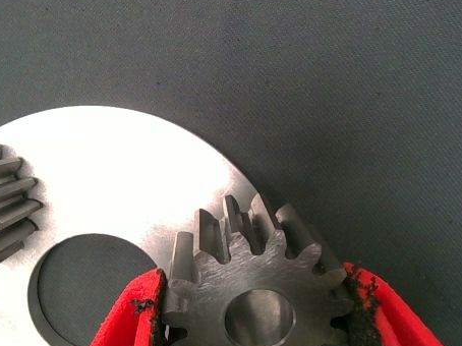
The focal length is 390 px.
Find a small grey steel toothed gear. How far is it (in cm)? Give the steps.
Location: (221, 306)
Opposite edges: (169, 283), (350, 310)
Size in the image = √((350 − 169)² + (310 − 283)²) = 183 px
True size ≈ 3.9 cm
Depth = focal length × true size ÷ size in the image = 390 × 3.9 ÷ 183 = 8.3 cm
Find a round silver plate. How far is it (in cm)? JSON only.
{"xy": [124, 174], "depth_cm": 13.2}
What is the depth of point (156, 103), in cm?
13.5
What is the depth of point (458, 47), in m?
0.135
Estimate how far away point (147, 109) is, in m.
0.135
